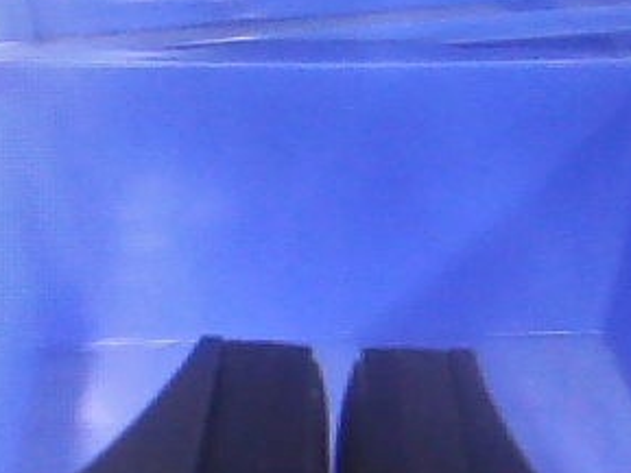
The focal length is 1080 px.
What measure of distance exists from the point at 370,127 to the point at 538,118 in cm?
8.3

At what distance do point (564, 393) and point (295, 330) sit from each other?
143 millimetres

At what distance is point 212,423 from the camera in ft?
0.327

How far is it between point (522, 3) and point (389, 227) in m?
0.131

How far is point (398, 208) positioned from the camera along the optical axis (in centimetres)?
54.7

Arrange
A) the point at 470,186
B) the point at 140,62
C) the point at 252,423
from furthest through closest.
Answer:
the point at 470,186 > the point at 140,62 > the point at 252,423

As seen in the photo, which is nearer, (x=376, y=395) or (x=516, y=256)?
(x=376, y=395)

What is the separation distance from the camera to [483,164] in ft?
1.762

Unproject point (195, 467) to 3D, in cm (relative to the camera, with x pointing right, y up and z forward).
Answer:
(-1.0, -1.9, 9.2)

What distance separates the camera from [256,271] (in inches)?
22.12

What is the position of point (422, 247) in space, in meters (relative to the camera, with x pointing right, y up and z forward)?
(0.056, -0.006, 0.561)

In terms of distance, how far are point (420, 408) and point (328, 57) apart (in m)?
0.415

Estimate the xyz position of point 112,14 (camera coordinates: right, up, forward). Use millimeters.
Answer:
(-97, 106, 508)

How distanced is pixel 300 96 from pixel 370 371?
16.09 inches

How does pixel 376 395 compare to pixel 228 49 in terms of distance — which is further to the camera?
pixel 228 49

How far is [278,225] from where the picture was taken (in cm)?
54.8

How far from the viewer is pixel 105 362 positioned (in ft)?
1.850

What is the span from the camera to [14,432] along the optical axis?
513 millimetres

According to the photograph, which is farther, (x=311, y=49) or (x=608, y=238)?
(x=608, y=238)

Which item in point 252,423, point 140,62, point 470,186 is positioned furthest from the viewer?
point 470,186

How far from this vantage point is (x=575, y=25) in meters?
0.529

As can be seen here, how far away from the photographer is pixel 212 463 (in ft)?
0.308

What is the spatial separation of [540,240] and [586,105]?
0.255 ft
